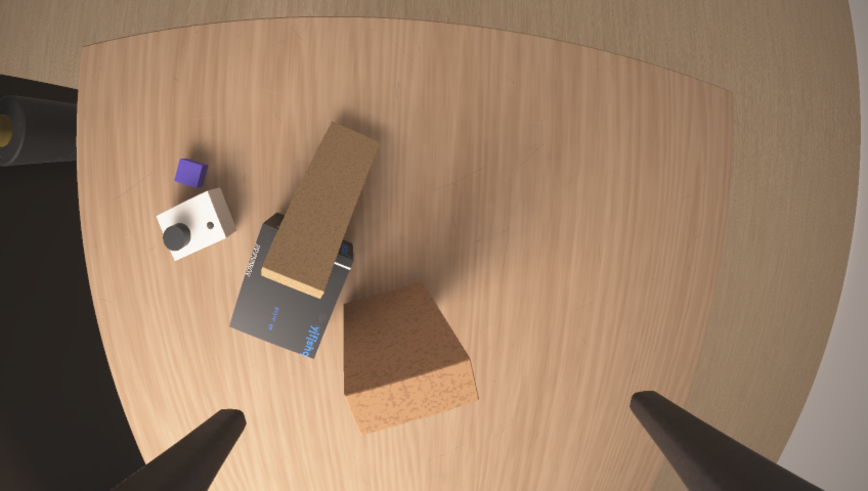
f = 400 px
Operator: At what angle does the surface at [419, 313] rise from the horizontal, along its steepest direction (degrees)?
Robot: 90
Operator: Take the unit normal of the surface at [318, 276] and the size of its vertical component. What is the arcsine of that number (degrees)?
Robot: 53
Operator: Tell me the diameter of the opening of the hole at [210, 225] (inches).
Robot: 0.3
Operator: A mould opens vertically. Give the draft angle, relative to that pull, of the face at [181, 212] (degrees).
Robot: 90
